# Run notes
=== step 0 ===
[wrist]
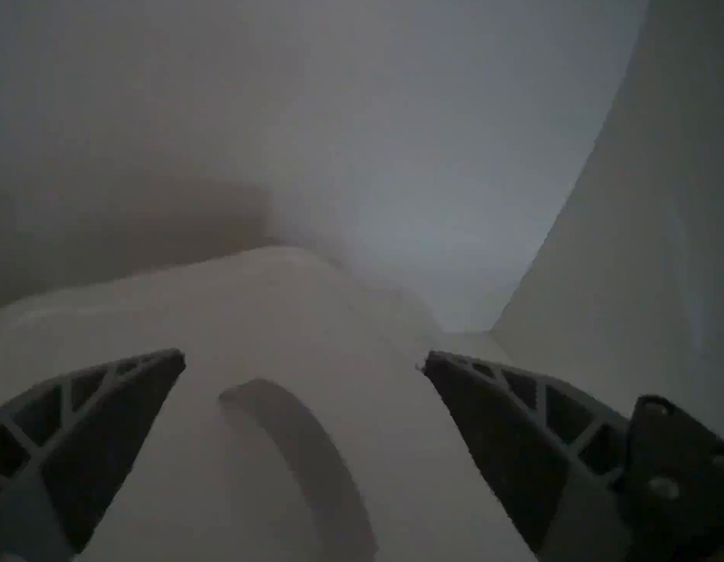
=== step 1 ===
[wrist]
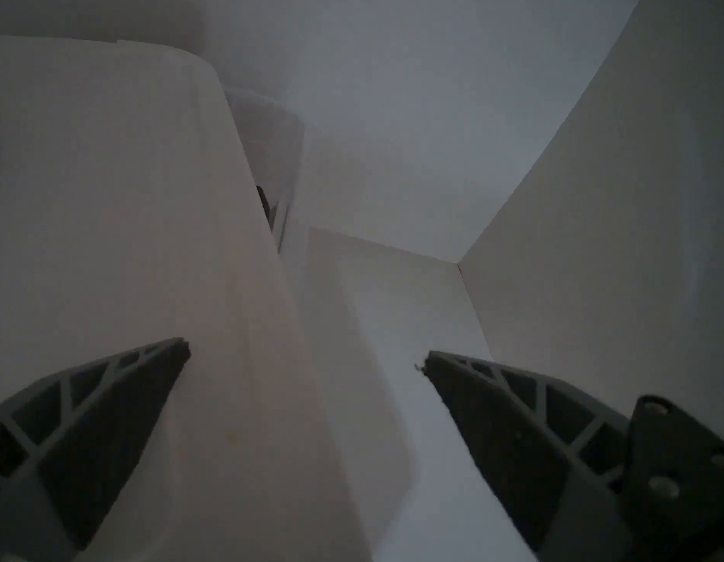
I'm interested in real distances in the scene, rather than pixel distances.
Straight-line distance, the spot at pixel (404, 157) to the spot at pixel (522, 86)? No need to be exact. 174 mm.
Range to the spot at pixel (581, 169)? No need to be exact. 458 mm.
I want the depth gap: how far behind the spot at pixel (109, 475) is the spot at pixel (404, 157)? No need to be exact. 449 mm.
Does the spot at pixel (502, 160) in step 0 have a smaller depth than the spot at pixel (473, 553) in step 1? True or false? False.
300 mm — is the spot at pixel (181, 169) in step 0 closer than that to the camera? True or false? False.
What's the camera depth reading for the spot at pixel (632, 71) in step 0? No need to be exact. 476 mm.
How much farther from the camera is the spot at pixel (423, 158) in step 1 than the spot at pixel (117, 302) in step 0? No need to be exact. 262 mm.
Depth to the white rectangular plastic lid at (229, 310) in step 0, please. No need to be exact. 288 mm.
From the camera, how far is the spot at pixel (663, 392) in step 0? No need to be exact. 470 mm.
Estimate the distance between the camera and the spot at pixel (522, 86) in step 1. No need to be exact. 454 mm.
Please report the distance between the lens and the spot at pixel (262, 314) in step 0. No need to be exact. 295 mm.
